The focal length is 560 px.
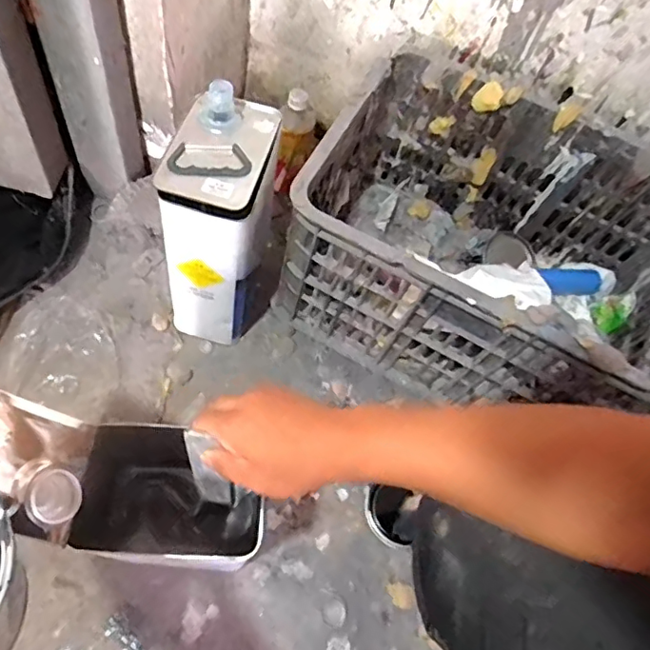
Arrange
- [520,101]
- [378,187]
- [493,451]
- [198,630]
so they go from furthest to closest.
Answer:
[378,187]
[520,101]
[198,630]
[493,451]

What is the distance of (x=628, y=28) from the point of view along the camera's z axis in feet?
2.36

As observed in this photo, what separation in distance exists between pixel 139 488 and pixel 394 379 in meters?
0.39

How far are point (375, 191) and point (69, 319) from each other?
1.767 feet

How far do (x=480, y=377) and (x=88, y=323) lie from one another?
1.850ft

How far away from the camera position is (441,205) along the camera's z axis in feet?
3.20

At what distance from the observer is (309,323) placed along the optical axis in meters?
0.84

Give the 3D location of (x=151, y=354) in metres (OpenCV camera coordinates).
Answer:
(-0.260, 0.044, 0.808)

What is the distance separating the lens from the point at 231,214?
1.848 feet

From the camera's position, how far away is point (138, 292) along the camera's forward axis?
2.812 ft

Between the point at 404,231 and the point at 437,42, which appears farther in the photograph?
the point at 404,231

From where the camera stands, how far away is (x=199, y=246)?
62.1 cm

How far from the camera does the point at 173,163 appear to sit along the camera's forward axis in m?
0.56

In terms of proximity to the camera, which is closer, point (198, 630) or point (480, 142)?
point (198, 630)

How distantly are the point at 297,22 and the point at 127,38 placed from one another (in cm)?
29.3

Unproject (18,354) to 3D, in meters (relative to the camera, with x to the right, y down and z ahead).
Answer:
(-0.456, 0.044, 0.777)

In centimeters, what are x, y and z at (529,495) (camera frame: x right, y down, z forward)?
(12.3, 10.5, 36.8)

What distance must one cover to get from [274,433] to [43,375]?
52.7cm

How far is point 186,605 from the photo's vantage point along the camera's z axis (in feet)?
2.19

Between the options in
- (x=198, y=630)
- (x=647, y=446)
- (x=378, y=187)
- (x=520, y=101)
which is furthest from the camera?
(x=378, y=187)

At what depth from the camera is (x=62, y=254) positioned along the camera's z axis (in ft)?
2.72

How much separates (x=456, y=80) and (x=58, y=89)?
1.809 feet

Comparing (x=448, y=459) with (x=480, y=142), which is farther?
(x=480, y=142)
